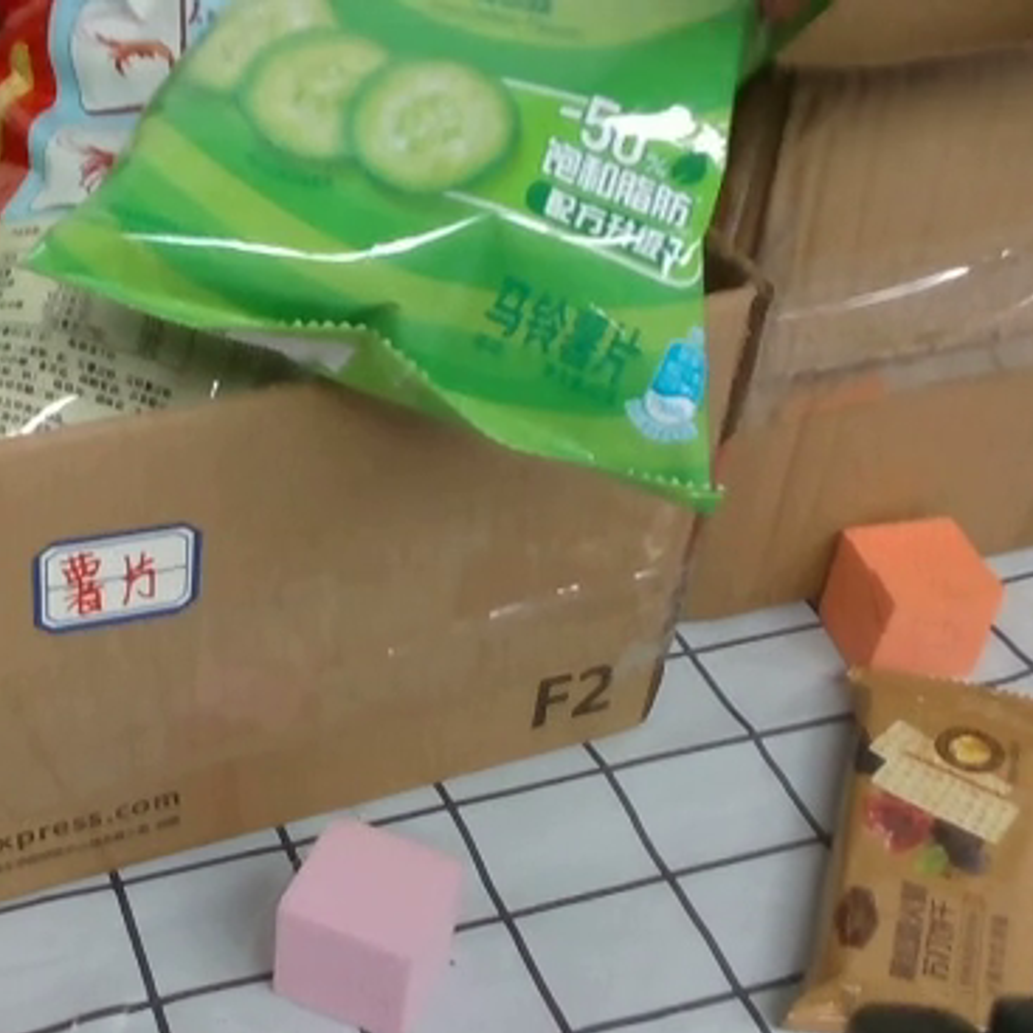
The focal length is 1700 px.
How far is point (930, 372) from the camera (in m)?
0.498
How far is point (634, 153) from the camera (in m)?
0.331
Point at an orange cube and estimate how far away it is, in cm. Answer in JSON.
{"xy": [913, 598], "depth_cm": 50.7}
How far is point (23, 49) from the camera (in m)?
0.435
